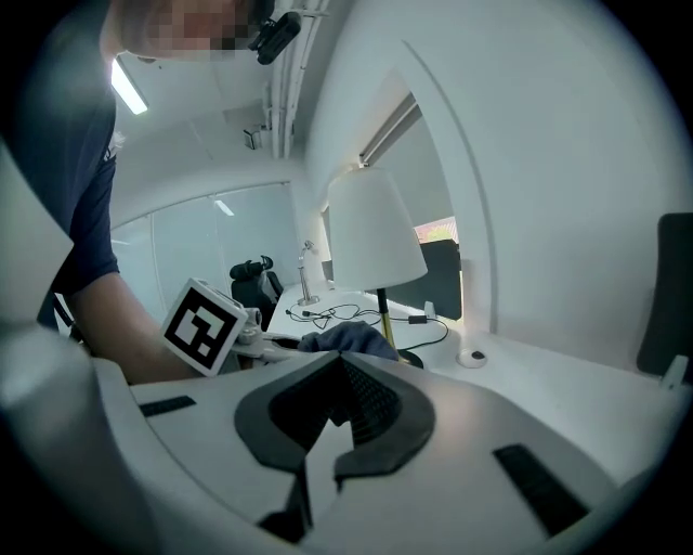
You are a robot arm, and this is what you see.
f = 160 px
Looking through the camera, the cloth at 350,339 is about 7 in away.
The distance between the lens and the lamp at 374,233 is 8 in.
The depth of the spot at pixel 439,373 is 11 in.
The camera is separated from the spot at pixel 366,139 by 36 in.
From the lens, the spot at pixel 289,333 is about 25 in away.
